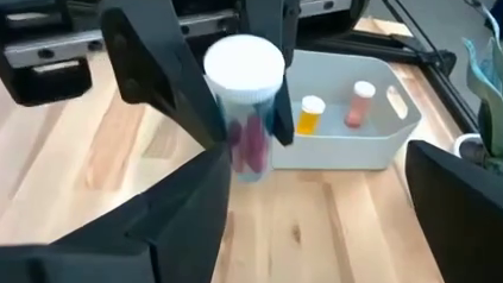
If a spotlight crossed the photo starting at the right edge, would it light the small bottle @ (365, 90) before or after lighting the centre? -> before
In a mirrored copy of the camera image, which side of the white cap @ (243, 62) would the small bottle @ (365, 90) appear on: left or right? -> left
